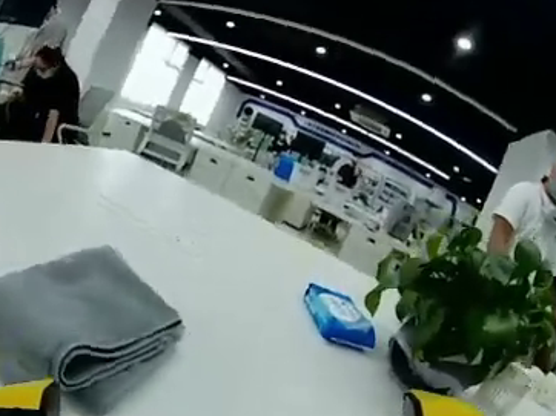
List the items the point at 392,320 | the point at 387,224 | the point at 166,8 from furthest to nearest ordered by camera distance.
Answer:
the point at 166,8 → the point at 387,224 → the point at 392,320

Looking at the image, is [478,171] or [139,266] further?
[478,171]

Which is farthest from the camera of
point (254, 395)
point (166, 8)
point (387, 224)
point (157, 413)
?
point (166, 8)

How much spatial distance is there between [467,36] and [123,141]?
3.78 meters

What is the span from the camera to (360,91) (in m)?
5.11

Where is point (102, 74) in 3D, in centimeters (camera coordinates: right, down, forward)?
(-226.7, -187.3, 363.1)

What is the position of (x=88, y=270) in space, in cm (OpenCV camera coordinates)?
(-21.3, 6.9, 31.7)

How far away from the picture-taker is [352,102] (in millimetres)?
5585

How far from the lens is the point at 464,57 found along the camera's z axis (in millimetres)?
2940

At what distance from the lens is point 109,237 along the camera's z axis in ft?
1.67

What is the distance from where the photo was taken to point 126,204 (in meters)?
0.70

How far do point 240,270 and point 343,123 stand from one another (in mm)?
5526

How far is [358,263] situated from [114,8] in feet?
13.63

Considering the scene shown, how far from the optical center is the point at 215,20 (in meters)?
4.55

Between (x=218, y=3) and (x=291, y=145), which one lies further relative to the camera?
(x=291, y=145)

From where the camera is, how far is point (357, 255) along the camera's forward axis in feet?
9.22

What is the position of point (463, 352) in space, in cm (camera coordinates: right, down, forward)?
(29.7, 21.0, 40.9)

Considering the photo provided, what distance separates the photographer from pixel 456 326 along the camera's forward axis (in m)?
0.41

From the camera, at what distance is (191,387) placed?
0.29m

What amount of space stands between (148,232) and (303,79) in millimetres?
5450

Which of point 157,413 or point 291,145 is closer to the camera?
point 157,413

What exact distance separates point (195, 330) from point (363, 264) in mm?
2591

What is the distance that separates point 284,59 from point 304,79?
1.735 ft
